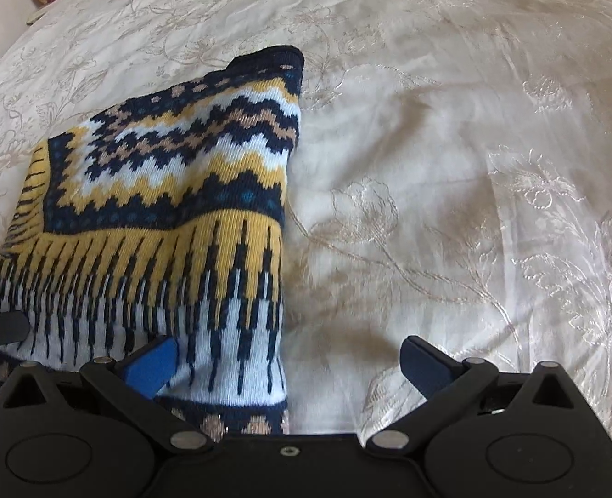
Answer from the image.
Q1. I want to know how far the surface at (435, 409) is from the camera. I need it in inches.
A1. 2.6 inches

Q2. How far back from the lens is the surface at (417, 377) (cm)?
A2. 11.2 centimetres

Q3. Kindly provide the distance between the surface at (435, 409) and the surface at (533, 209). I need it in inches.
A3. 6.6 inches

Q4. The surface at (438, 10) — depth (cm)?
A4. 29.3 centimetres

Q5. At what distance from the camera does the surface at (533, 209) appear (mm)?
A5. 176 millimetres

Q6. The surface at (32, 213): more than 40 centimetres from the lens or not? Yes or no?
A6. no

